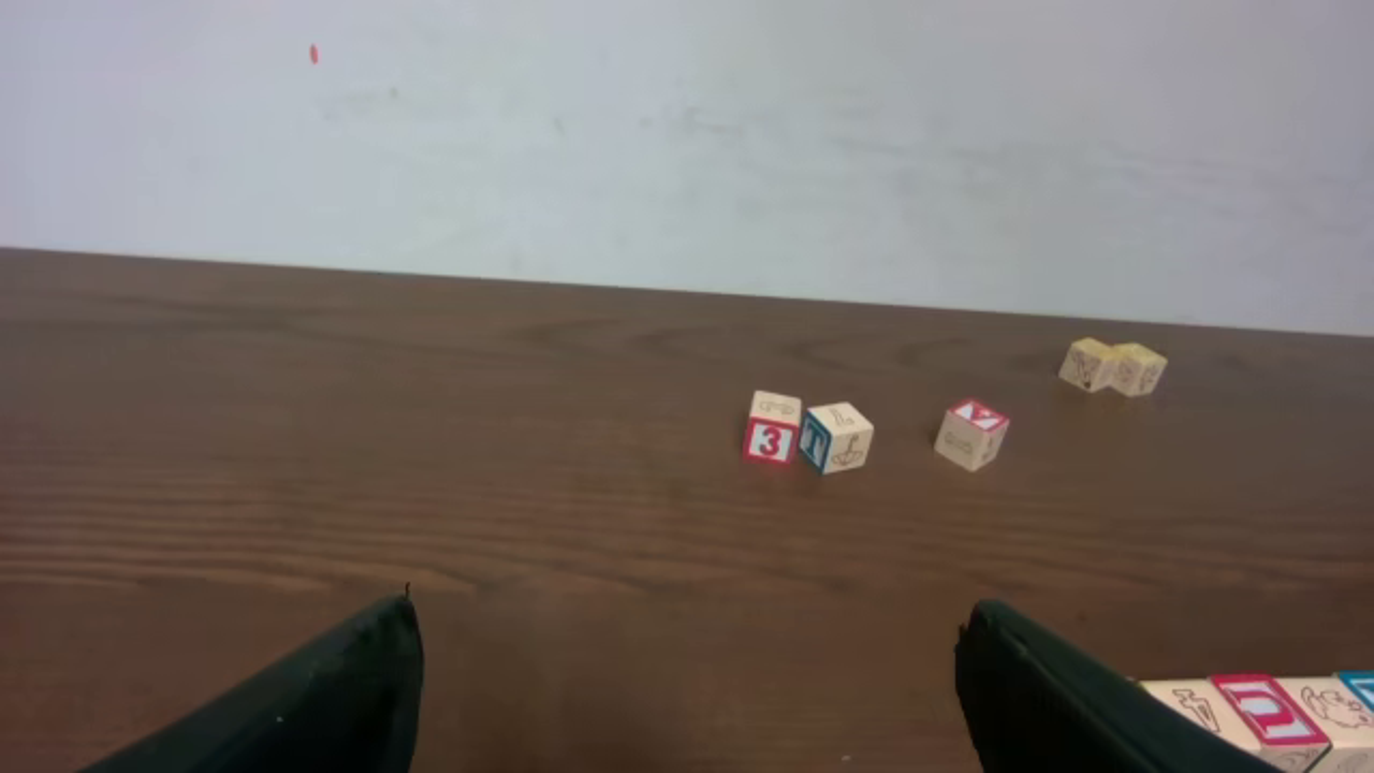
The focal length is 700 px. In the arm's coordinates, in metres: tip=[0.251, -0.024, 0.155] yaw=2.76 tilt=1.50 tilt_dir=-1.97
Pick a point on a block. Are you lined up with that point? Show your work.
Block: pixel (971, 436)
Going straight down, the gripper lands: below the picture
Gap right in the picture ≈ 0.191 m
Gap up in the picture ≈ 0.287 m
Picture right, in the arm's axes = (cos(yaw), sin(yaw)) = (cos(2.76), sin(2.76)) = (-0.928, 0.372)
Picture up, in the arm's axes = (-sin(yaw), cos(yaw)) = (-0.372, -0.928)
Move = gap right × picture right + gap up × picture up = 0.191 × (-0.928, 0.372) + 0.287 × (-0.372, -0.928) = (-0.284, -0.195) m
New position = tip + move = (0.251, -0.024) + (-0.284, -0.195) = (-0.033, -0.219) m
Length of the move = √((-0.284)² + (-0.195)²) = 0.345 m
Lined up (within 0.02 m)? 0.345 ≥ 0.02, so no
